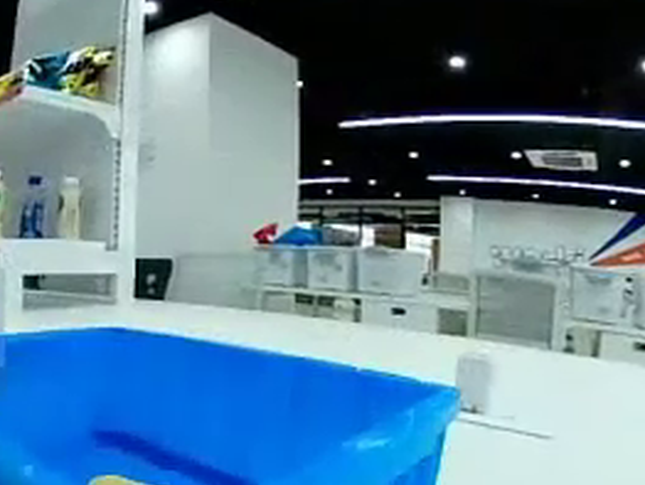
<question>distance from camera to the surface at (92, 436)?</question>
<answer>26.6 centimetres</answer>
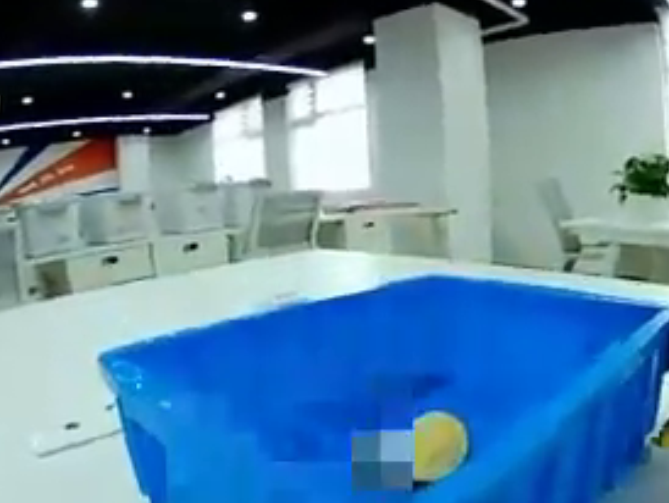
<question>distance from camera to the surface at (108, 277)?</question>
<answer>208.9 centimetres</answer>
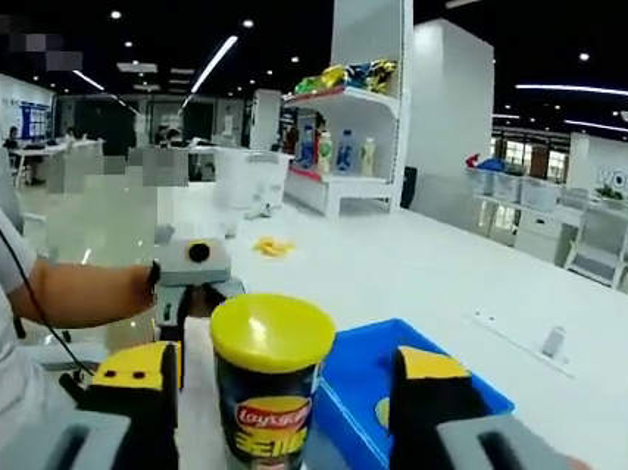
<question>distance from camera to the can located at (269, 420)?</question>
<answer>15.2 centimetres</answer>
